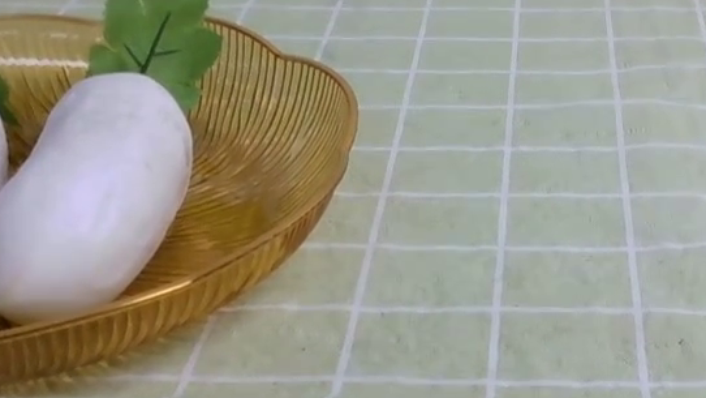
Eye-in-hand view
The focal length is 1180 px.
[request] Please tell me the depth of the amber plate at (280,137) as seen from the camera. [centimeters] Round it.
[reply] 48 centimeters, roughly.
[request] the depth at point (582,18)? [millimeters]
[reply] 617 millimeters.
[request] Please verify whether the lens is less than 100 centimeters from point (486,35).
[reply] yes
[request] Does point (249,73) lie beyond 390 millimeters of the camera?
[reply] yes
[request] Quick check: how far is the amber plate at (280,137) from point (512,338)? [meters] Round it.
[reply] About 0.14 meters apart.
